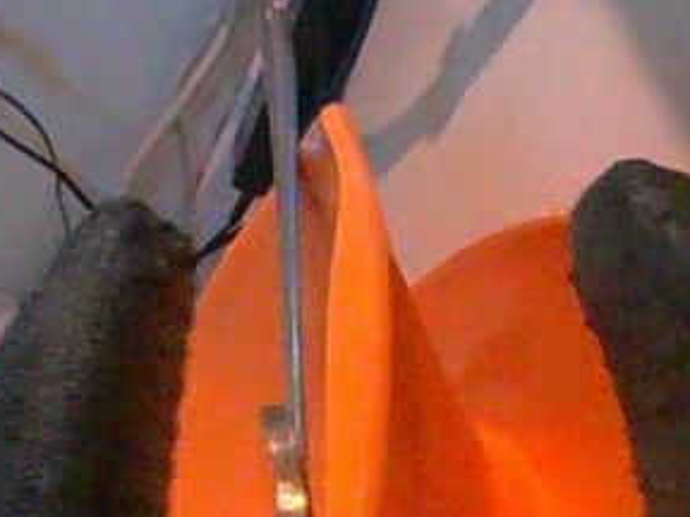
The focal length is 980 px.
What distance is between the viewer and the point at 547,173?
233 millimetres

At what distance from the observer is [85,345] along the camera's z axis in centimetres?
7.4

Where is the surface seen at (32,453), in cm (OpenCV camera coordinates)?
(-2.1, 1.3, 6.6)

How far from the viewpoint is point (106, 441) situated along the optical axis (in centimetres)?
7.2

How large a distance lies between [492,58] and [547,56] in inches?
1.61

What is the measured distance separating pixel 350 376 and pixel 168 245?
3.8 centimetres

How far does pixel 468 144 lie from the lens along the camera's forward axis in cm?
29.0

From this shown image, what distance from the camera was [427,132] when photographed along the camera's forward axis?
0.33m

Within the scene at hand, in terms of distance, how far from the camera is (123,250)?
8.8 cm

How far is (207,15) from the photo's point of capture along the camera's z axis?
503 millimetres

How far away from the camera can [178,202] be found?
0.59 metres

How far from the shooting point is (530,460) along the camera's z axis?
191 mm

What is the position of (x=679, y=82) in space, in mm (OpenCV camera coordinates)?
(65, -34, 187)

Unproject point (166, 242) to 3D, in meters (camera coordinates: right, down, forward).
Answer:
(-0.017, -0.001, 0.094)

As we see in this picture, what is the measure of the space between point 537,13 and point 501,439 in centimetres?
12.8
